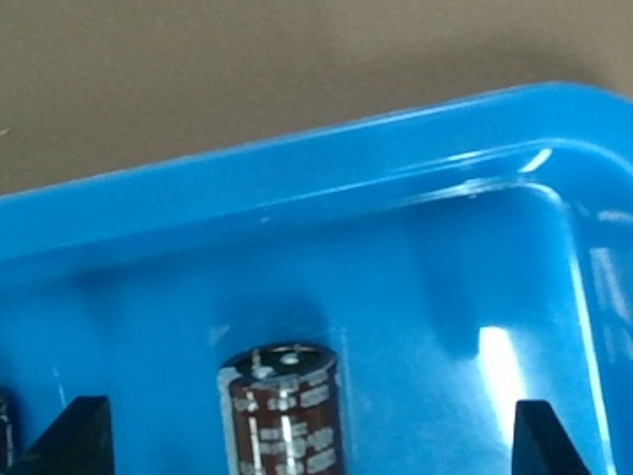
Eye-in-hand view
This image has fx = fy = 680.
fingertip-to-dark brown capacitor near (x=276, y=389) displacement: 0.8 cm to the left; 1.4 cm up; 0.6 cm back.
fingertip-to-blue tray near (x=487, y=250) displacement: 4.6 cm to the right; 4.1 cm up; 2.2 cm forward.
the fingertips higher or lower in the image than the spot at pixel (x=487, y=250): Lower.
